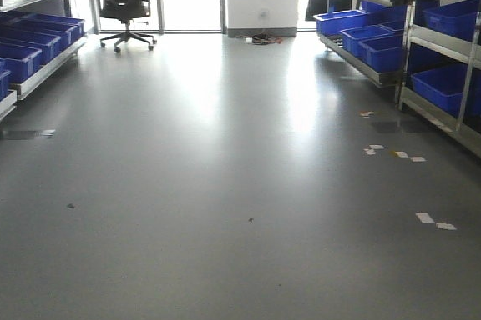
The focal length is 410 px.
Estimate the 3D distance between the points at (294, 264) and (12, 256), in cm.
100.4
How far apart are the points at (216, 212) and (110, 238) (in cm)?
42.7
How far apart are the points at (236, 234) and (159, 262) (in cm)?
31.2
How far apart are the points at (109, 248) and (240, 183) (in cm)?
69.0
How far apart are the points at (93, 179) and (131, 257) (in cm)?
67.8
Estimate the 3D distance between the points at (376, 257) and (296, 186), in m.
0.55
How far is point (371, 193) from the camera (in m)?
1.82
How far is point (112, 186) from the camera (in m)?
1.91
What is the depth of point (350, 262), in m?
1.41
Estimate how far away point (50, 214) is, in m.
1.71
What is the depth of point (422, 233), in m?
1.55
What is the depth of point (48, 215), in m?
1.69
